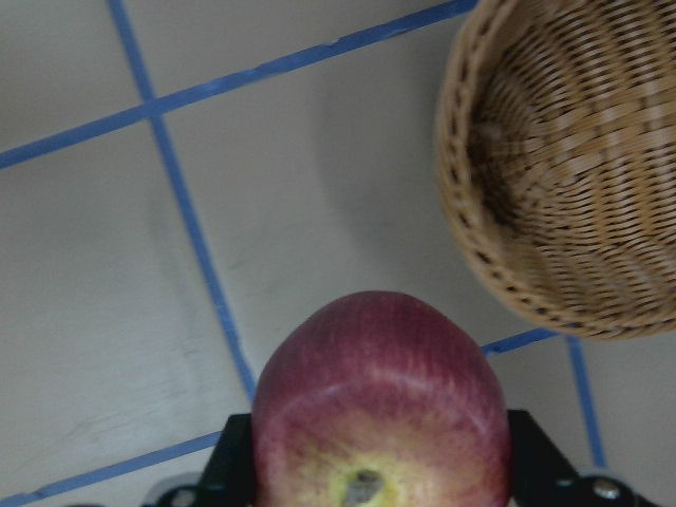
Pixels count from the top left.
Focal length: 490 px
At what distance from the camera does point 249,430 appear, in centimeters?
14.3 centimeters
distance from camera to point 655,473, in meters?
0.387 meters
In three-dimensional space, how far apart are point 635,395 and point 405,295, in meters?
0.318 meters
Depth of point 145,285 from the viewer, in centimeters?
34.5 centimeters
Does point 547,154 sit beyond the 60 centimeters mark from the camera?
nope
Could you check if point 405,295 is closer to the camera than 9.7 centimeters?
nope
